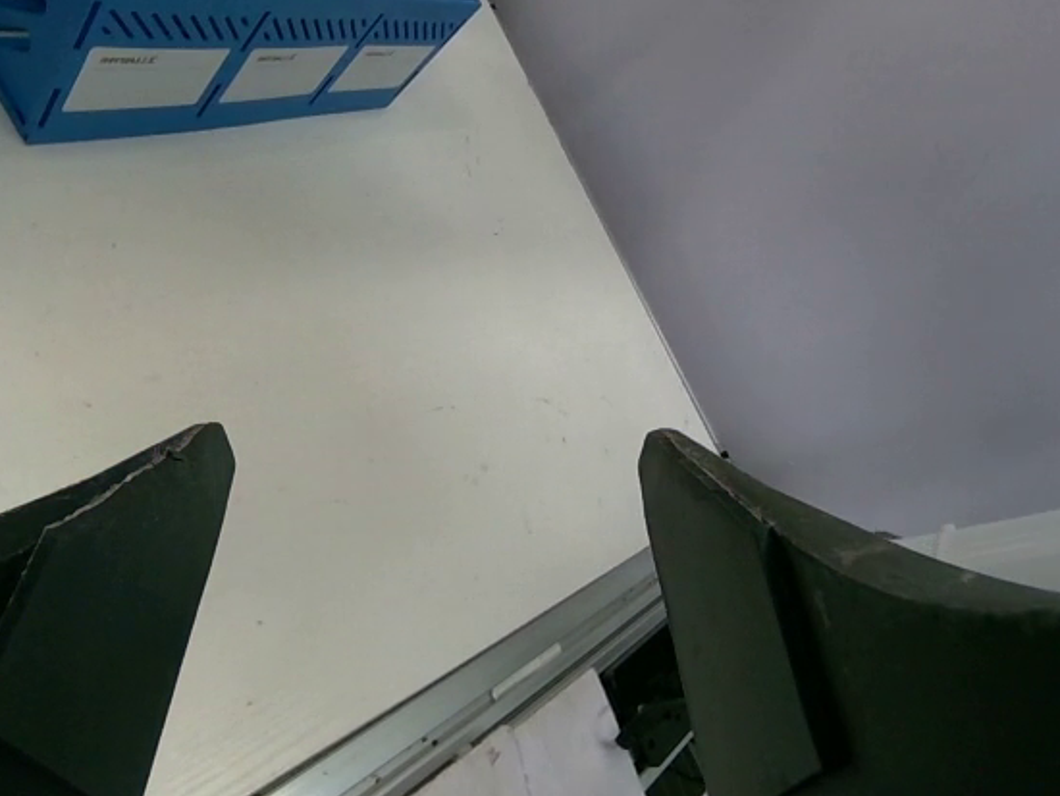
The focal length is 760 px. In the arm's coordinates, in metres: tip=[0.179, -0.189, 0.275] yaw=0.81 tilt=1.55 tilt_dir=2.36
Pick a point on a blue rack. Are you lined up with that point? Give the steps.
Blue rack: at (120, 12)
Spot straight below the gripper: (28, 691)
Error right in the picture ≈ -0.084 m, after correcting for the viewing angle (in raw pixels, the point is right of the landing spot)
Error up in the picture ≈ 0.271 m
Picture right, in the arm's axes = (cos(yaw), sin(yaw)) = (cos(0.81), sin(0.81)) = (0.689, 0.724)
Picture up, in the arm's axes = (-sin(yaw), cos(yaw)) = (-0.724, 0.689)
Move = error right × picture right + error up × picture up = -0.084 × (0.689, 0.724) + 0.271 × (-0.724, 0.689) = (-0.254, 0.126) m
Target = tip + move = (0.179, -0.189) + (-0.254, 0.126) = (-0.075, -0.063) m
Length of the move = √((-0.254)² + 0.126²) = 0.284 m
Lined up (within 0.02 m)? 0.284 ≥ 0.02, so no
